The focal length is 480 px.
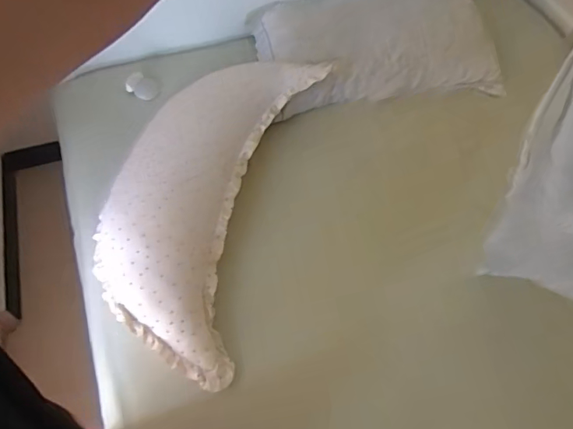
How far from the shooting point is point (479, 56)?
1.317 m

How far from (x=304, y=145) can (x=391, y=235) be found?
0.322 metres

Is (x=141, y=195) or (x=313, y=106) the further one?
(x=313, y=106)

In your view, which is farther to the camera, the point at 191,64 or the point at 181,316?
the point at 191,64

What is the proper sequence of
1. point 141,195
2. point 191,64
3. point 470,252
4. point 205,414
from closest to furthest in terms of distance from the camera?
point 205,414 → point 141,195 → point 470,252 → point 191,64

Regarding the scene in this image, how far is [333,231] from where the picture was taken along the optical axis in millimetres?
1209

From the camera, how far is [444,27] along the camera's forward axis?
51.72 inches

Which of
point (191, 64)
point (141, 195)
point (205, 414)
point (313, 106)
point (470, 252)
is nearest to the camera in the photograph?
point (205, 414)

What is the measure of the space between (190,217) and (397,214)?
575 mm

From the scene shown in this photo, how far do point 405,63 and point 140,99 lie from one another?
2.436 feet

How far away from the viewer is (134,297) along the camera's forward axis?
0.880 meters

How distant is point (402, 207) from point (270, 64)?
19.99 inches

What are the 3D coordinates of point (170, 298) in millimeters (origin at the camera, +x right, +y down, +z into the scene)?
(-215, 155, 878)

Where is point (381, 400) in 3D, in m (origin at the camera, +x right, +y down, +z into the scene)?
(0.167, 0.329, 0.840)

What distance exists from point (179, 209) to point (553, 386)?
0.728 metres

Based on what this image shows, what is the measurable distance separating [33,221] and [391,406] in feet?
4.772

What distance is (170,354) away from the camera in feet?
2.846

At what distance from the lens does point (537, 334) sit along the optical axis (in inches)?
31.66

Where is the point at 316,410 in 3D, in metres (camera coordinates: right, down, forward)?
(0.054, 0.352, 0.852)

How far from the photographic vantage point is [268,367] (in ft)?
2.913

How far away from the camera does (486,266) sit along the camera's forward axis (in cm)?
102.4

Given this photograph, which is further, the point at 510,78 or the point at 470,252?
the point at 510,78

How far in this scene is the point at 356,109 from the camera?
1.298 metres
